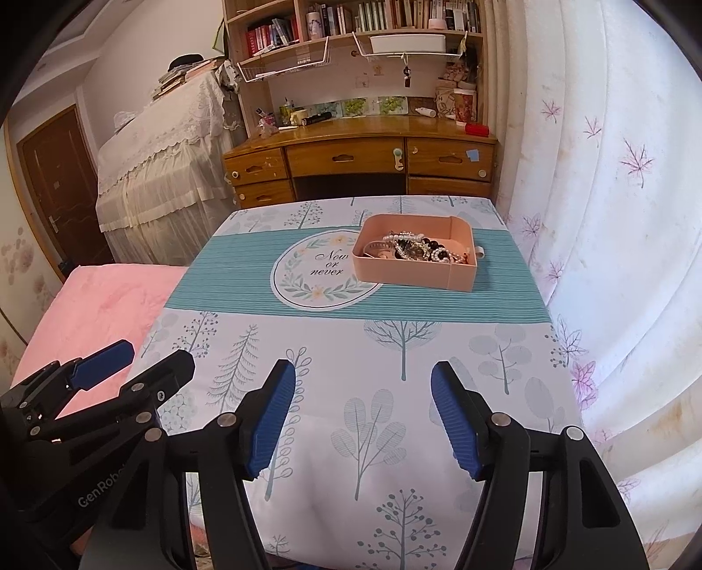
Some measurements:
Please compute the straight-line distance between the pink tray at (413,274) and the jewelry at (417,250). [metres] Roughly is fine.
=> 0.06
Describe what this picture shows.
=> Black gripper jaws with blue pads reach toward a table with a plant-patterned cover and a pink container of jewelry, in a room with a wooden desk, bookshelves and white floral curtains.
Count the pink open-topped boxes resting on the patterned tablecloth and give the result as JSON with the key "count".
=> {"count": 1}
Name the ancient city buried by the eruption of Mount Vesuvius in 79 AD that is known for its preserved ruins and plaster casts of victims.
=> Pompeii
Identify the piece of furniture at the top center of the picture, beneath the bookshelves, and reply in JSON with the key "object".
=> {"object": "wooden desk"}
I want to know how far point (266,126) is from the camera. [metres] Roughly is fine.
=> 1.09
